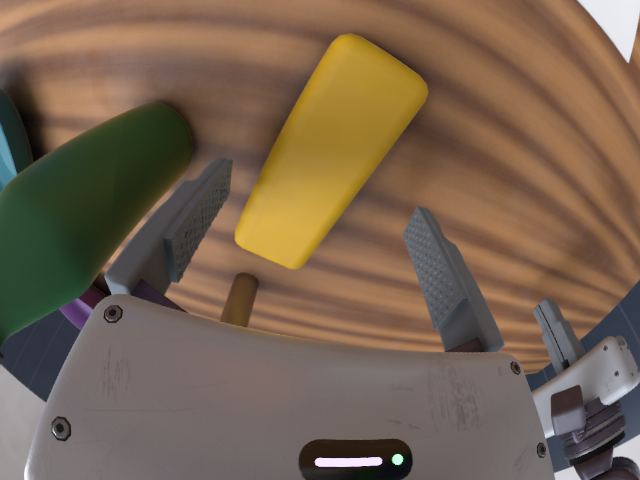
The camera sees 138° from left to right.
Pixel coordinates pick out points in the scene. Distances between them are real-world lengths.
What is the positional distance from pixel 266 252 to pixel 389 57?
0.448 ft

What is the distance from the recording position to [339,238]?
0.202 meters

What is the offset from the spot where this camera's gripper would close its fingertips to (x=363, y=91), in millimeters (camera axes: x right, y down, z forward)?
(18, -46, -36)

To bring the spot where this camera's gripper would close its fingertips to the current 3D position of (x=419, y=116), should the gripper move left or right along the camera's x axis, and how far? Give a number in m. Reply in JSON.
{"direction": "right", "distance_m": 0.057}

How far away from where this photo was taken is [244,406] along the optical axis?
1.36 inches

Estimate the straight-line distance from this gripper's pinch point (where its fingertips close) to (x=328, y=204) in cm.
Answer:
0.5

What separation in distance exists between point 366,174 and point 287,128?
4.8 centimetres

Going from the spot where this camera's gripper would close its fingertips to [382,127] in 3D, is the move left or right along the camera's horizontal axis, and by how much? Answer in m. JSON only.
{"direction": "right", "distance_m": 0.028}

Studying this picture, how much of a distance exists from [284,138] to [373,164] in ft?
0.157

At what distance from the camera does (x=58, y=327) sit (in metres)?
1.508

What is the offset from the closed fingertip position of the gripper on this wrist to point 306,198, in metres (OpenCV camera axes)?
(-0.010, 0.000, 0.002)

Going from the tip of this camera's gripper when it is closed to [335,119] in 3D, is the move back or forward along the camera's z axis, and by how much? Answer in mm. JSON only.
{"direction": "back", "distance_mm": 27}

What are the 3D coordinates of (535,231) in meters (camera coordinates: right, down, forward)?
(0.195, -0.008, 0.185)

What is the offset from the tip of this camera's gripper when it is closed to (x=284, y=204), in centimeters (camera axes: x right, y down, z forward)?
(-2.3, 0.2, 0.5)

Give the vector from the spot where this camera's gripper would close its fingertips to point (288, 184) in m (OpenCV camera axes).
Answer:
(-0.019, -0.007, -0.003)

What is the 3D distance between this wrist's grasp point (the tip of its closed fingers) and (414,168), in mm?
66

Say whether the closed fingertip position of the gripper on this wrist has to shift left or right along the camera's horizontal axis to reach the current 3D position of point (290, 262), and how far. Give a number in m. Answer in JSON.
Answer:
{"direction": "left", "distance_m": 0.022}

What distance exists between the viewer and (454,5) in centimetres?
9.3

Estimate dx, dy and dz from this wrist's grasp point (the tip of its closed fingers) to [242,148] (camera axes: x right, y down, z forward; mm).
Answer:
(-52, -36, 15)

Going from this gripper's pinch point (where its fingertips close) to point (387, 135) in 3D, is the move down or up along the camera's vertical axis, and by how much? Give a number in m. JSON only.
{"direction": "up", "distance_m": 0.029}
